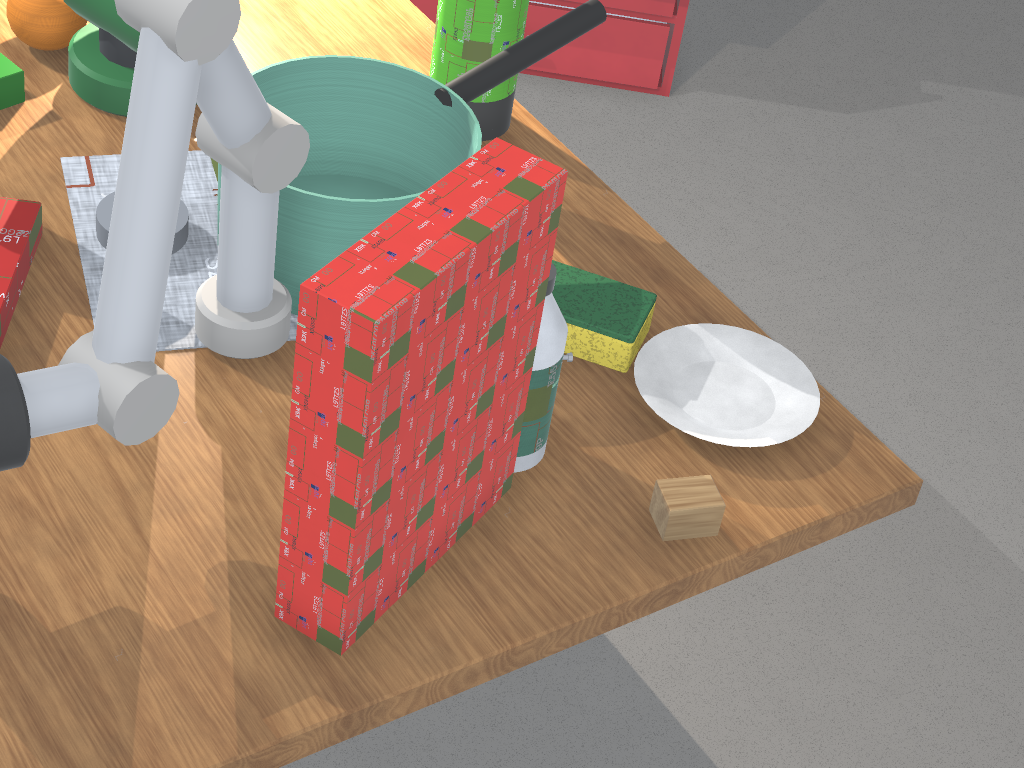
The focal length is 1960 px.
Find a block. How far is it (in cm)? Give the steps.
Location: (686, 507)
Edge pixels: (650, 511), (724, 504)
Size in the image = sqrt((724 - 650)^2 + (511 - 504)^2) = 74 px
Real size: about 5.2 cm
Distance = focal length * real size / size in the image = 1960 * 5.2 / 74 = 137.7 cm
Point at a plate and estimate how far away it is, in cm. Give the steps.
Location: (727, 385)
Edge pixels: (636, 359), (817, 411)
Size in the image = sqrt((817 - 636)^2 + (411 - 359)^2) = 188 px
Real size: about 14.0 cm
Distance = focal length * real size / size in the image = 1960 * 14.0 / 188 = 146.0 cm
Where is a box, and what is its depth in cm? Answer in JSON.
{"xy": [412, 388], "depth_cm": 114.4}
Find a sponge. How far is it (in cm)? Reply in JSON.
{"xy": [602, 316], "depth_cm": 148.1}
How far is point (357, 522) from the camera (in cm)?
116.3
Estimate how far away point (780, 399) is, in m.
1.48
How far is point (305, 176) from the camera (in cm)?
162.1
